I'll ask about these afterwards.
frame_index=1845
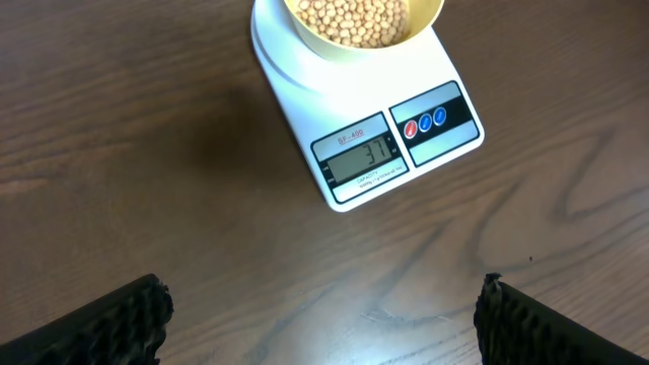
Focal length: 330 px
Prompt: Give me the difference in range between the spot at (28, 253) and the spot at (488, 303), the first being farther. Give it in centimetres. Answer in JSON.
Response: {"value_cm": 16.0}

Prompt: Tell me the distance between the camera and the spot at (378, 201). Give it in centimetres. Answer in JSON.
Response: {"value_cm": 28.5}

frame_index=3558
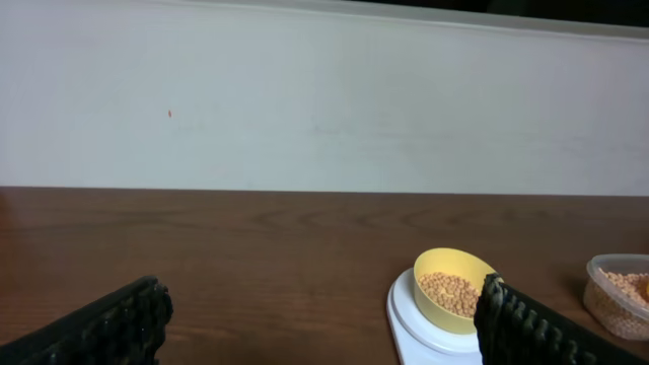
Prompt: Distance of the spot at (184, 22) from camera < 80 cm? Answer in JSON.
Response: {"value": true}

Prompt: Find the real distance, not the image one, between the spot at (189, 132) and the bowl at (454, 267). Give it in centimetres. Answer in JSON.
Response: {"value_cm": 52.6}

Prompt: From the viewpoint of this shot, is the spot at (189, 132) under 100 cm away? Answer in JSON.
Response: {"value": true}

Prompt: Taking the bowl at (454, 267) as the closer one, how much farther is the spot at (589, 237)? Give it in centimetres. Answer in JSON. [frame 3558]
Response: {"value_cm": 20.0}

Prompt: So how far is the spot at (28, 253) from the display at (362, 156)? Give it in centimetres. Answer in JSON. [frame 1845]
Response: {"value_cm": 27.4}

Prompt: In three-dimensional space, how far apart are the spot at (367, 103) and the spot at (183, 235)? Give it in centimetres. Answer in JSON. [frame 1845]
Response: {"value_cm": 18.6}

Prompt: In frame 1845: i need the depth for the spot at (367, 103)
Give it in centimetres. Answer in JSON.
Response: {"value_cm": 27.4}

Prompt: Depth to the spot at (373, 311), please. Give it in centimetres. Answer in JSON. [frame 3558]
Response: {"value_cm": 46.9}

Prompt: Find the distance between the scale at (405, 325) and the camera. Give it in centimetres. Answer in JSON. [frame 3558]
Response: {"value_cm": 41.7}

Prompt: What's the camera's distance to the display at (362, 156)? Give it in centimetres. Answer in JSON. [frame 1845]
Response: {"value_cm": 27.0}

